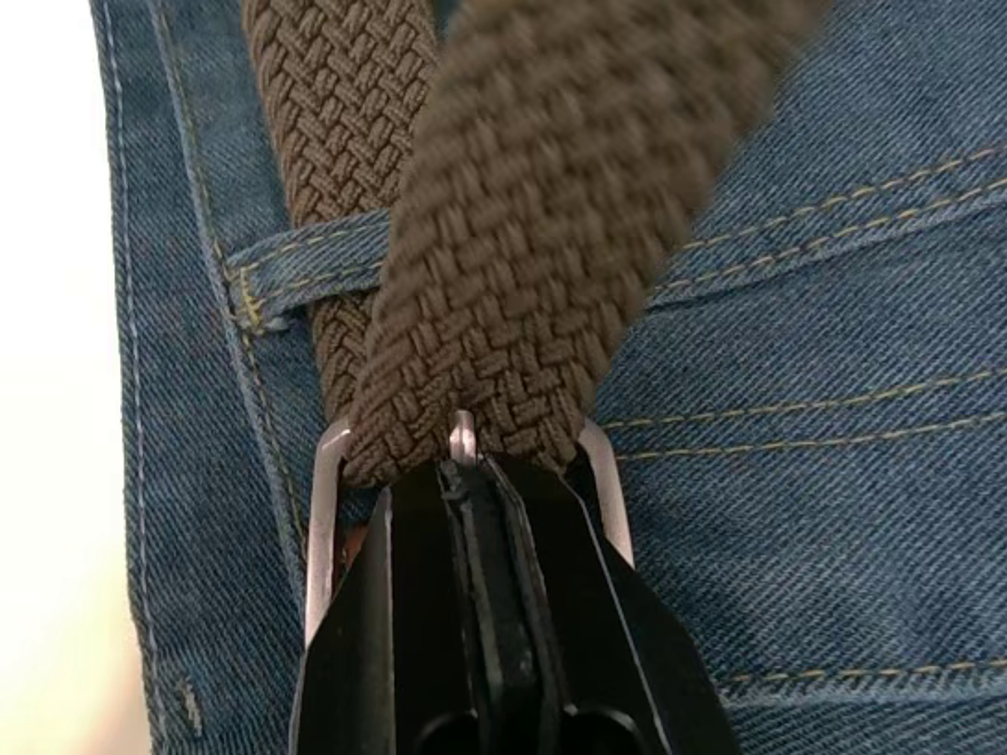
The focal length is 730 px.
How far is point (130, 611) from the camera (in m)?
0.10
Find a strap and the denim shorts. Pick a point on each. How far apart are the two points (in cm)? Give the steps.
Strap: at (580, 124), depth ~ 6.6 cm
Denim shorts: at (802, 406), depth ~ 9.4 cm
Gap in the image plane ~ 4.3 cm
Depth gap = 9.4 - 6.6 = 2.8 cm
Straight-line distance = sqrt(gap in the image plane**2 + depth gap**2) = sqrt(4.3**2 + 2.8**2) = 5.1 cm
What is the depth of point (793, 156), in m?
0.10
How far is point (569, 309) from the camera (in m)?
0.08
